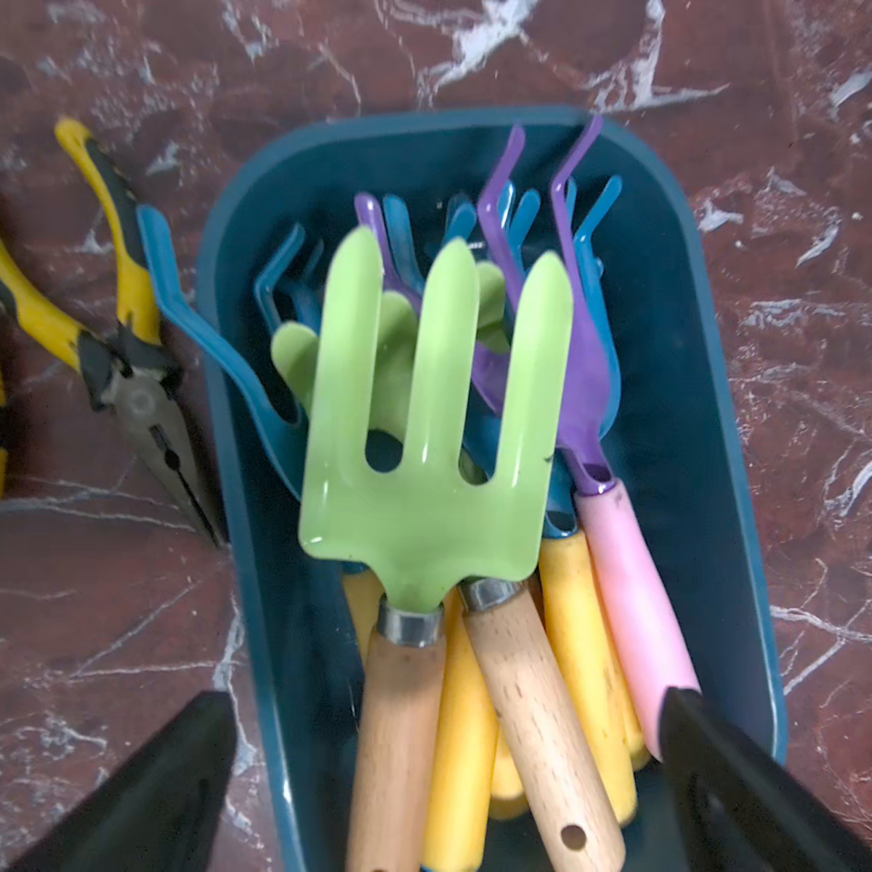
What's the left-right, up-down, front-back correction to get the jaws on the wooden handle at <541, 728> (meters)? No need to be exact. right 0.03 m, then down 0.05 m, then forward 0.03 m
